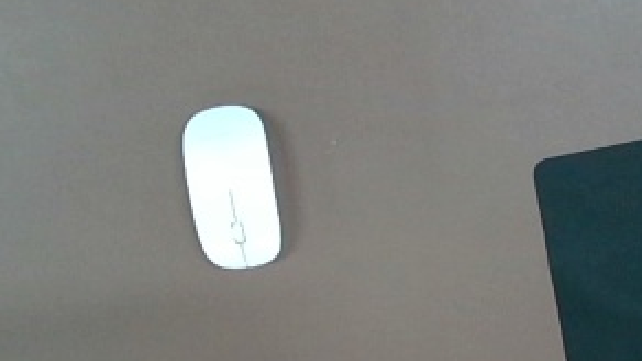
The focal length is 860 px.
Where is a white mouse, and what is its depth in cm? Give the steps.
Pixel: (225, 137)
Opposite edges: (218, 106), (243, 266)
Apparent size = √((243 − 218)² + (266 − 106)²) = 162 px
True size ≈ 11.1 cm
Depth = focal length × true size / apparent size = 860 × 11.1 / 162 = 58.9 cm
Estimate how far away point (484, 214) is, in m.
0.604
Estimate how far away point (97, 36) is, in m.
0.580
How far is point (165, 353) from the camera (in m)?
0.613
